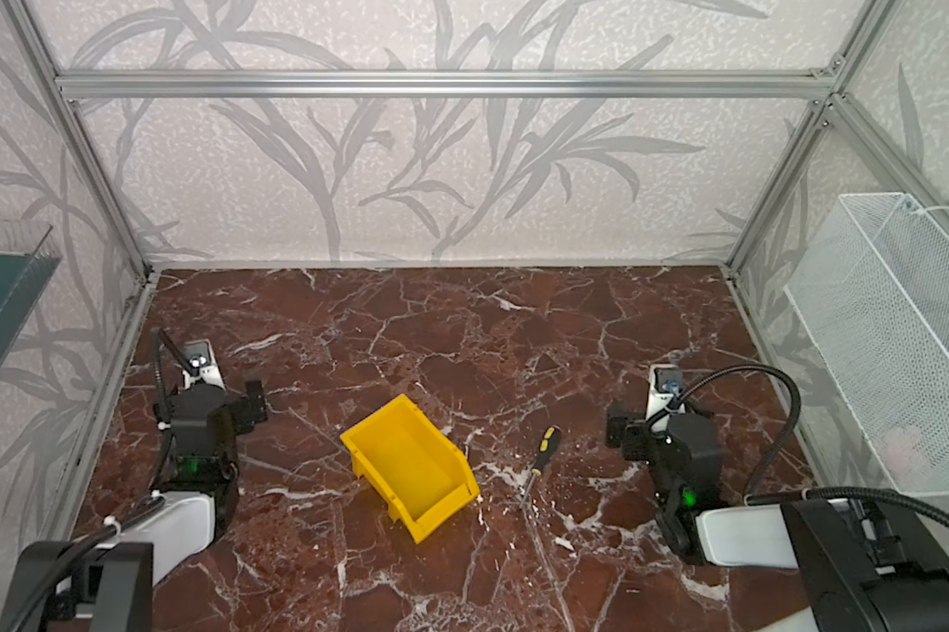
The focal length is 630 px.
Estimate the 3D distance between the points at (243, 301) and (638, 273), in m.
0.769
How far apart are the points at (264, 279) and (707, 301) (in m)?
0.847
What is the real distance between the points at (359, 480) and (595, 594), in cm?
36.7
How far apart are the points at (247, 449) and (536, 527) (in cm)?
45.6
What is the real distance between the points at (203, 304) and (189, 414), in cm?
52.8
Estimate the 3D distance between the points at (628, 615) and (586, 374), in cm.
39.1
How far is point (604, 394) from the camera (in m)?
1.053
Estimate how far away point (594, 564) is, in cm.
87.4
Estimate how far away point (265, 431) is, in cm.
100.4
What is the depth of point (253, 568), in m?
0.867
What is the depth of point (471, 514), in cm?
91.8
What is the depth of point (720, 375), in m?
0.780
